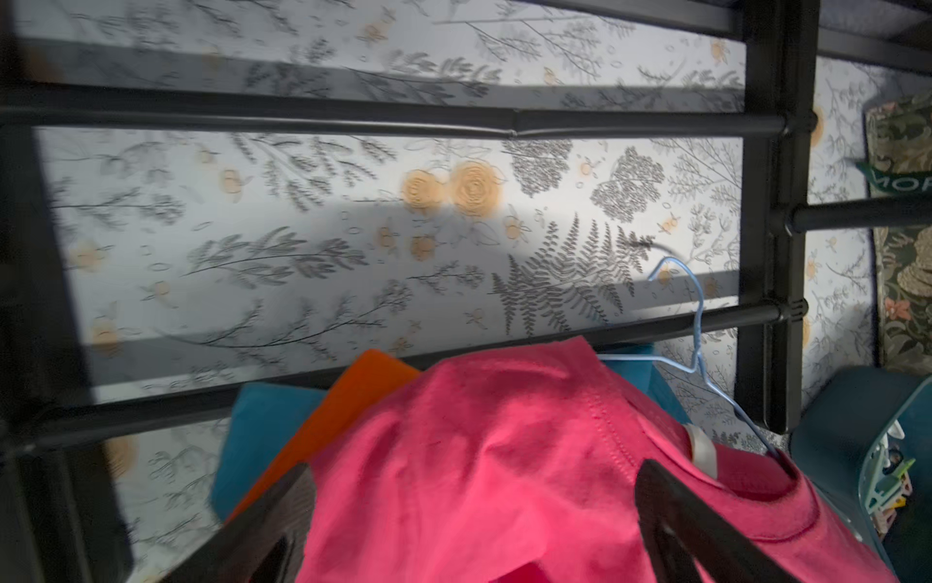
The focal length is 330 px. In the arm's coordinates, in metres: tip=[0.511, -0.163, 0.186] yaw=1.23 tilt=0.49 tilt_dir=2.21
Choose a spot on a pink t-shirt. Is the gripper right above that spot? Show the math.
Pink t-shirt: pixel (477, 478)
Going straight down, the gripper lands at: (436, 399)
Error right in the image ≈ 0.017 m
Error up in the image ≈ -0.034 m
Image right, in the arm's axes = (cos(yaw), sin(yaw)) = (cos(1.23), sin(1.23)) = (0.334, 0.942)
Image up, in the arm's axes = (-sin(yaw), cos(yaw)) = (-0.942, 0.334)
Move = error right · image right + error up · image up = 0.017 · (0.334, 0.942) + (-0.034) · (-0.942, 0.334) = (0.038, 0.005) m
New position = tip + move = (0.511, -0.163) + (0.038, 0.005) = (0.549, -0.158) m
Length of the move = √(0.038² + 0.005²) = 0.038 m
Lined up (within 0.02 m)? 0.038 ≥ 0.02, so no
